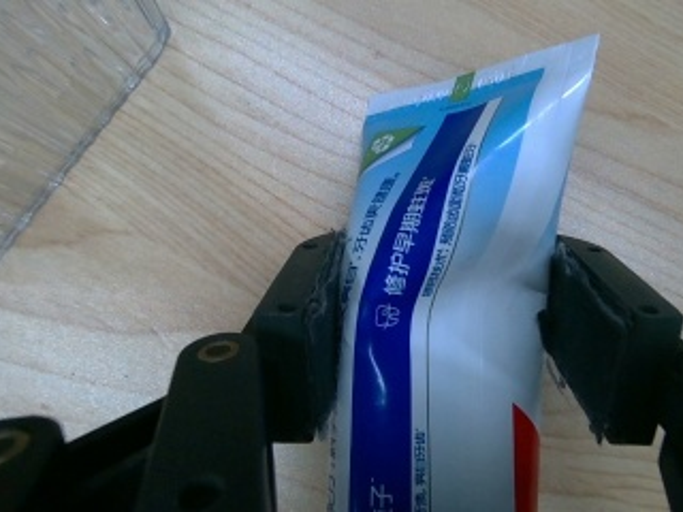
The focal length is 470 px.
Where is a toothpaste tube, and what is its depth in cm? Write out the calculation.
Location: (468, 137)
Endpoints: (346, 258), (545, 284)
Size in the image = √((545 − 346)² + (284 − 258)²) = 201 px
Real size ≈ 3.7 cm
Distance from the camera = focal length × real size ÷ size in the image = 470 × 3.7 ÷ 201 = 8.7 cm
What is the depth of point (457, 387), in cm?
8.7
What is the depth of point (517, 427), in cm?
9.2
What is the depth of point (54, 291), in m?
0.108
